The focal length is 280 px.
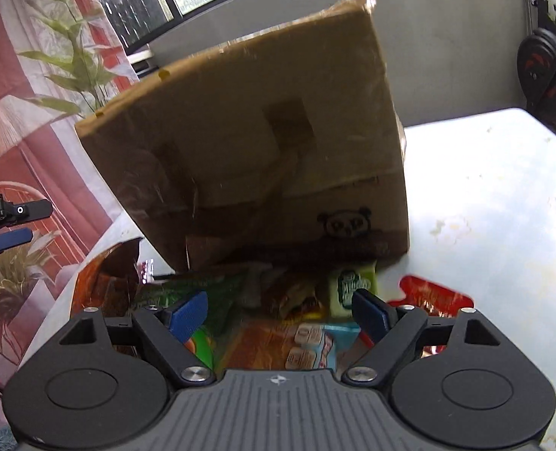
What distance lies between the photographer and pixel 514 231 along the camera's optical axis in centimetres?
21.0

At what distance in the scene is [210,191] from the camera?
244 mm

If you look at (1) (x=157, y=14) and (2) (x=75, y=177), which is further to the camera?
(1) (x=157, y=14)

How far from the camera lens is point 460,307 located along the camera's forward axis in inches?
7.11

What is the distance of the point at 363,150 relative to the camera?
0.188 meters

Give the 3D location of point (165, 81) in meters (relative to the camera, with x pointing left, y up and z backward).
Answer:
(0.086, 0.109, -0.183)

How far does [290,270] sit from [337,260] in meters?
0.047

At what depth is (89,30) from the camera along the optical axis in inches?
21.91

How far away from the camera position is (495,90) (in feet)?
3.914

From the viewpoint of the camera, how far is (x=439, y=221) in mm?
265

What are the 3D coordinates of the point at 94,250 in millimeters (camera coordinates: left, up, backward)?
(412, -57, -538)

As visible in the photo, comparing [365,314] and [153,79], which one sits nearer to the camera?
[365,314]

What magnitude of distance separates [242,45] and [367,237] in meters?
0.187

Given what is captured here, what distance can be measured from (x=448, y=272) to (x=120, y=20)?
83.30 inches

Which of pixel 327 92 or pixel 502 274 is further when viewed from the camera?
pixel 502 274

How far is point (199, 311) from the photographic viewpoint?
0.120m

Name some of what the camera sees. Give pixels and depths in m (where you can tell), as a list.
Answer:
- orange biscuit packet [280,345]: 0.187 m
- pale green packet [351,285]
- red packet [436,298]: 0.193 m
- exercise bike [549,68]

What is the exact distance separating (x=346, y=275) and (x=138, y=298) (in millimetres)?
202
